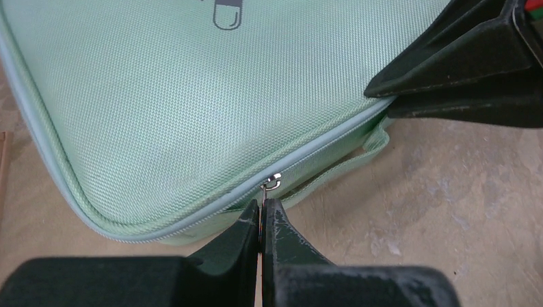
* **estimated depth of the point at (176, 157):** 14.9 centimetres
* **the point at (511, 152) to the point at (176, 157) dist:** 25.9 centimetres
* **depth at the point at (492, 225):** 21.5 centimetres
